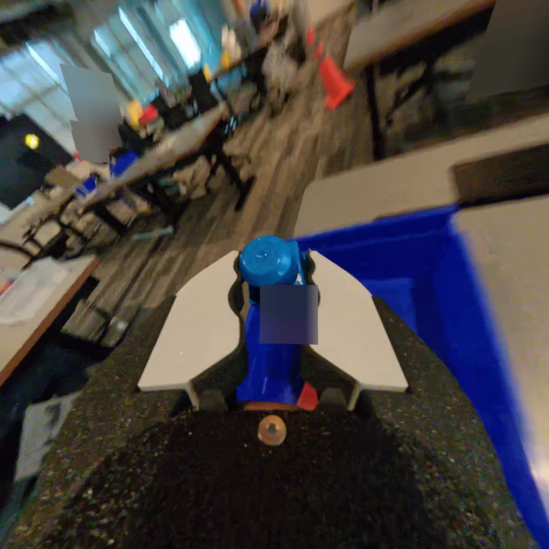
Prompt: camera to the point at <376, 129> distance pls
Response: 1.661 meters

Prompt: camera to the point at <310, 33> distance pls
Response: 2.325 meters

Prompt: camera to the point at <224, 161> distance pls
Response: 2.232 meters

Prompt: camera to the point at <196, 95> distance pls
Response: 2.508 meters

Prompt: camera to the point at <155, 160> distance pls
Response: 2.064 meters

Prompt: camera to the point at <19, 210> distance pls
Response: 4.983 meters

